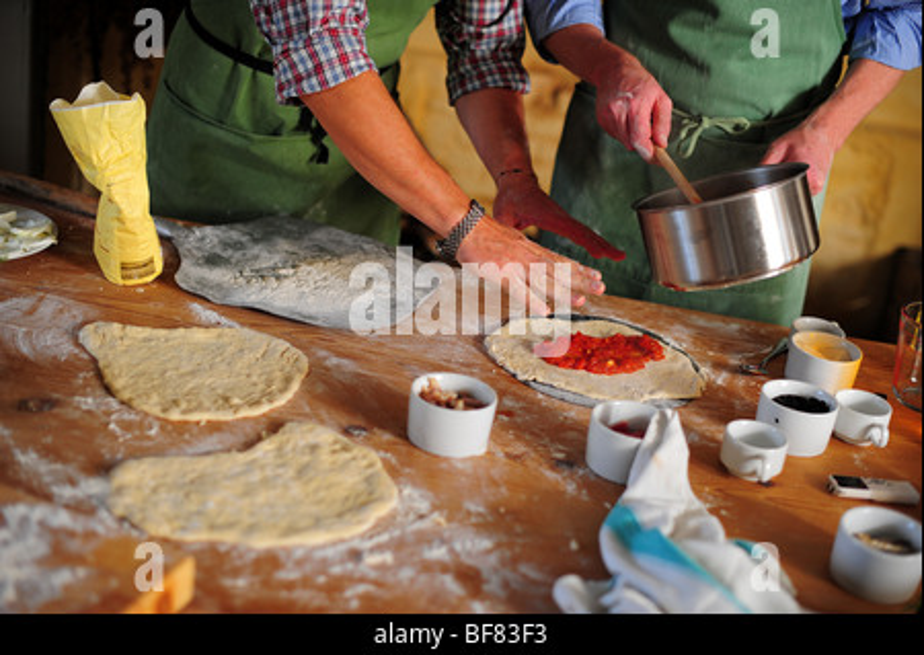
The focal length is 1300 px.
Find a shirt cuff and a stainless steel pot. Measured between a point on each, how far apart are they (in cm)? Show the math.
Shirt cuff: pixel (319, 64), depth ≈ 155.6 cm
Stainless steel pot: pixel (729, 228), depth ≈ 142.7 cm
Difference in the image plane ≈ 50.8 cm
Depth difference = 155.6 − 142.7 = 12.9 cm
Distance = √(difference in the image plane² + depth difference²) = √(50.8² + 12.9²) = 52.4 cm
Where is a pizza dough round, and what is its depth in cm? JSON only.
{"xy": [259, 491], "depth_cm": 127.7}
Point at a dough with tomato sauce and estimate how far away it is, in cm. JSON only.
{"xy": [586, 382], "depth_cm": 154.5}
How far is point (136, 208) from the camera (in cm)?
161.7
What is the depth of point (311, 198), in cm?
198.6
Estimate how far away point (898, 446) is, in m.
1.472
